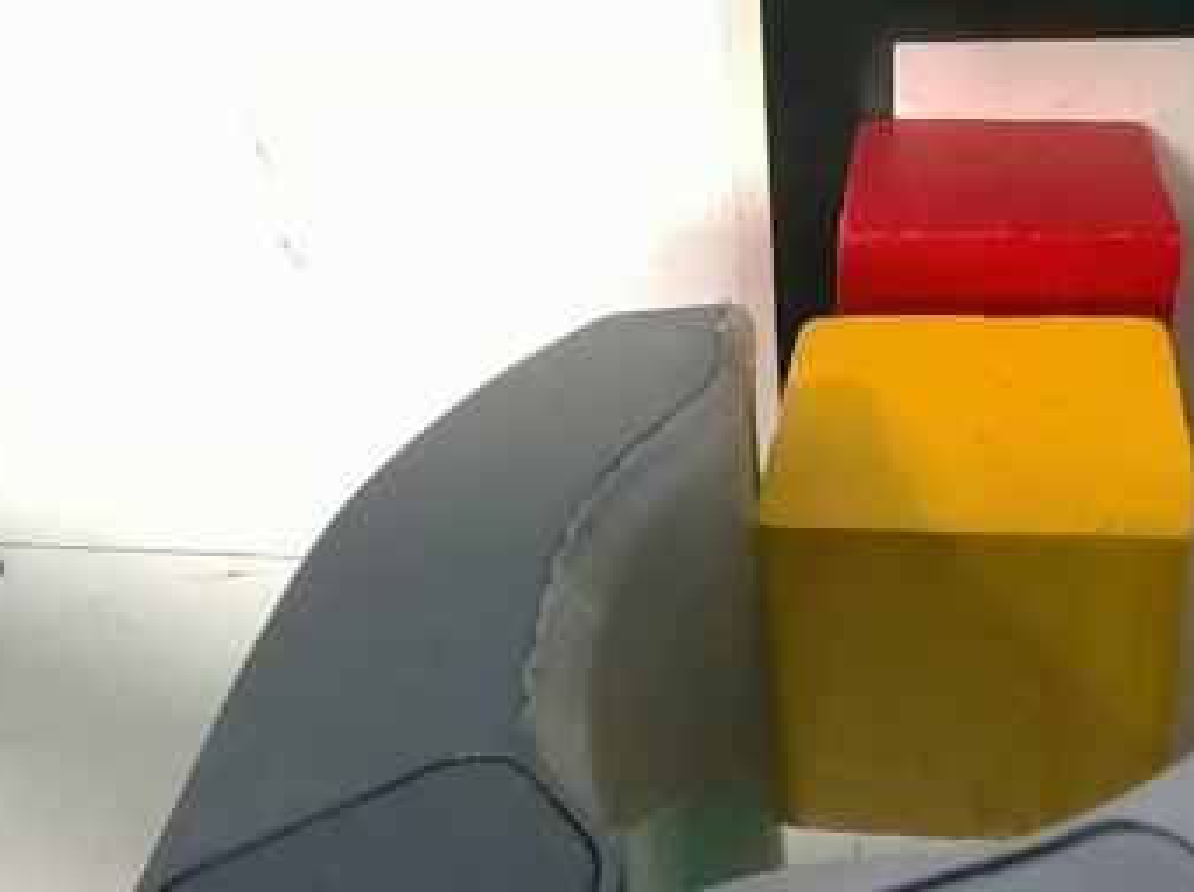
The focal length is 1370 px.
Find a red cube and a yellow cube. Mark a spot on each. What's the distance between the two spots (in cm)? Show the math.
Red cube: pixel (975, 218), depth ≈ 16.3 cm
Yellow cube: pixel (1045, 634), depth ≈ 12.1 cm
Offset in the image plane ≈ 4.4 cm
Depth offset = 16.3 − 12.1 = 4.2 cm
Straight-line distance = √(offset in the image plane² + depth offset²) = √(4.4² + 4.2²) = 6.1 cm
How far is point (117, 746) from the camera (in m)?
0.28
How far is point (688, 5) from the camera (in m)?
0.19
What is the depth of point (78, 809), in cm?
29.6
